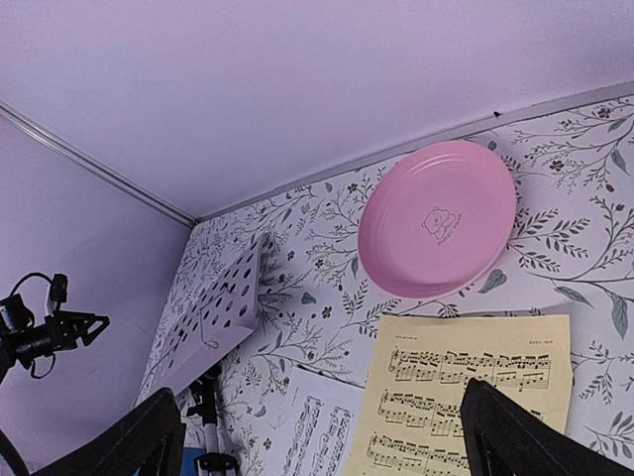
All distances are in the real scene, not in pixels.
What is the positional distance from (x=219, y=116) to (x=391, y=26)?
13.26 inches

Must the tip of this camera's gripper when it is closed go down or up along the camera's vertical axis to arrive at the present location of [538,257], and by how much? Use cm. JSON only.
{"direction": "up", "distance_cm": 3.2}

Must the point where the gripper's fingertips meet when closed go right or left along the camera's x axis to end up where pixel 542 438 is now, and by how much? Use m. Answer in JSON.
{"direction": "right", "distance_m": 0.050}

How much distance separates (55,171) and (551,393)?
3.580 ft

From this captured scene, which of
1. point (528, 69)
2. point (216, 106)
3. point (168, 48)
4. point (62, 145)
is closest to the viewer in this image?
point (528, 69)

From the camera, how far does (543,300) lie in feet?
0.82

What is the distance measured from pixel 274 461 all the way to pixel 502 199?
16.29 inches

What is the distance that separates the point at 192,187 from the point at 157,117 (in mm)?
255

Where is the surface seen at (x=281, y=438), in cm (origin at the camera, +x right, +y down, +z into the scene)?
(-4.7, 26.1, 38.1)

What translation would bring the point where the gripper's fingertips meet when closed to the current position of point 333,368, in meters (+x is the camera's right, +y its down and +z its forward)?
(0.016, 0.106, 0.290)

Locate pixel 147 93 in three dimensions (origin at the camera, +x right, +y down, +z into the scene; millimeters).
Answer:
(-312, -258, 523)

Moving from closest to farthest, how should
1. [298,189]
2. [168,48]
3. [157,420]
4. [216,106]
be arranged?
[157,420] < [168,48] < [216,106] < [298,189]

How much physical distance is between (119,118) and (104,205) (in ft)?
1.08

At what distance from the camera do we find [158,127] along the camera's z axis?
0.61m

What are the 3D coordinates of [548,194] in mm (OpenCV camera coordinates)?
(233, -41, 286)

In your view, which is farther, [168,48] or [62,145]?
[62,145]

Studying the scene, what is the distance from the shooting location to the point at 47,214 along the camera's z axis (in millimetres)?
699

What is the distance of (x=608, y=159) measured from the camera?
0.809 ft

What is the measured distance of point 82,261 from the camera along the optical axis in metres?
0.76

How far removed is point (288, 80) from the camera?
0.44 m

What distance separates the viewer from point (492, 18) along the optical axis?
0.903 feet

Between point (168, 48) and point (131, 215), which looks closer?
point (168, 48)

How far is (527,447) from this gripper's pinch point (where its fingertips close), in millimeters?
60

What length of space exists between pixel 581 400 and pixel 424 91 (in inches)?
15.22

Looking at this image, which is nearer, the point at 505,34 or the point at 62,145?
the point at 505,34

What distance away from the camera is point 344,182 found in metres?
0.54

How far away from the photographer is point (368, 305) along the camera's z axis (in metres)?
0.39
